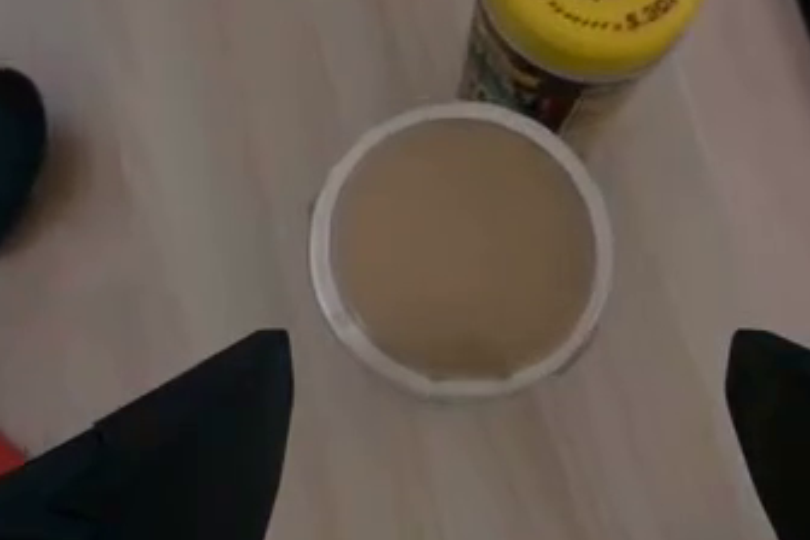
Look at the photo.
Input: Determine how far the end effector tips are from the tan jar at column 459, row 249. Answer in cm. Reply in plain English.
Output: The gap between the jaw tips and the tan jar at column 459, row 249 is about 5.2 cm.
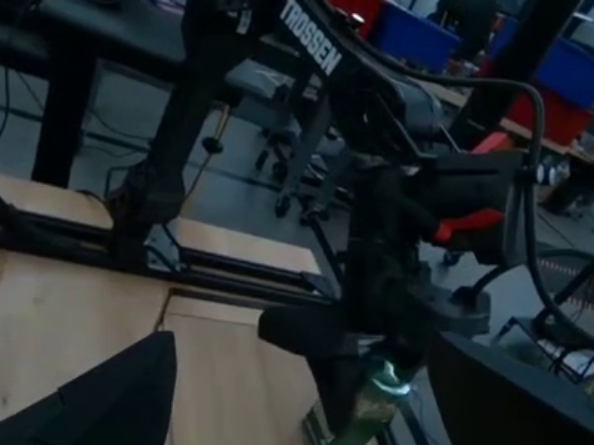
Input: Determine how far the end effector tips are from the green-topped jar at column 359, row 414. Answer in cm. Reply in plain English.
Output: The gap between the jaw tips and the green-topped jar at column 359, row 414 is about 30.6 cm.
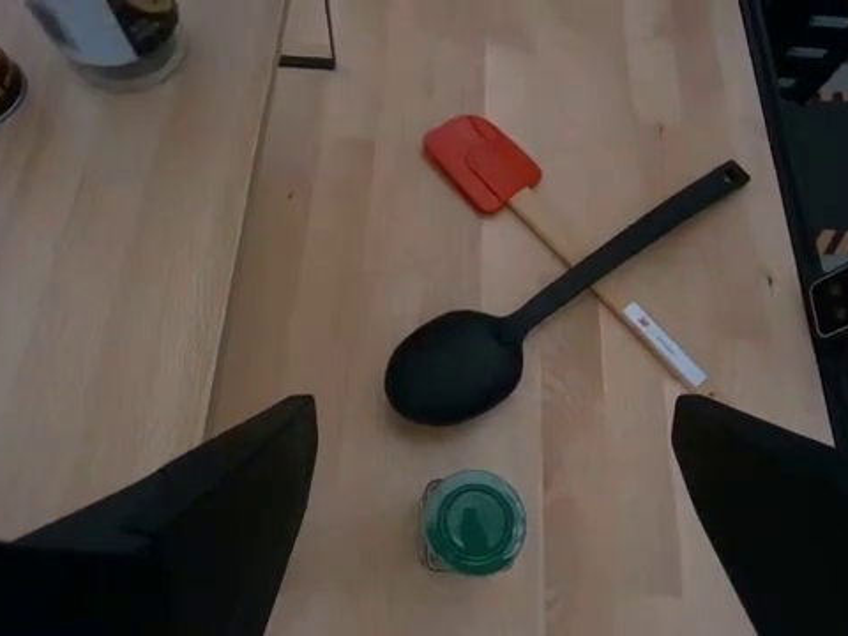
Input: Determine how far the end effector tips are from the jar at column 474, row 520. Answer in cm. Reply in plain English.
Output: The gap between the jaw tips and the jar at column 474, row 520 is about 15.5 cm.
